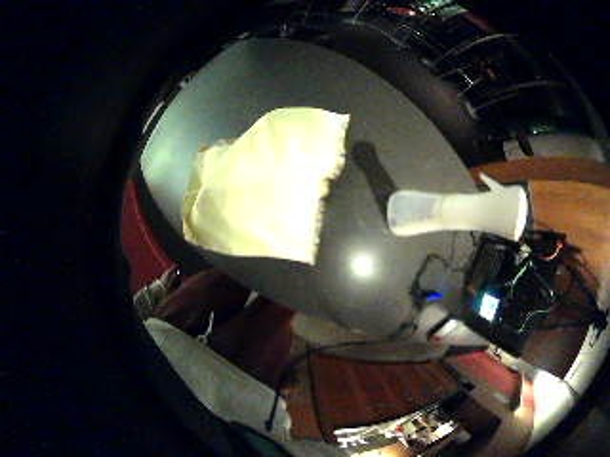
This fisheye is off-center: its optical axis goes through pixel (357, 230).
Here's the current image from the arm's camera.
Q: Estimate the distance between the camera and the point at (351, 141).
A: 307mm
Q: Along the viewing direction, how far away is the point at (487, 214)?
A: 155mm
Q: For this image, is the camera closer to the point at (401, 113) or not, when compared with the point at (448, 155)? Reply YES or NO.
A: YES
Q: how far away is the point at (399, 157) from the camera in this shot
A: 345mm
Q: Quick check: how far is the point at (401, 113) from the point at (393, 277)?
A: 439mm
Q: How far away does the point at (393, 277) sit from the point where this was shot?
A: 370mm
Q: What depth does the camera see the point at (389, 267) at?
A: 364mm
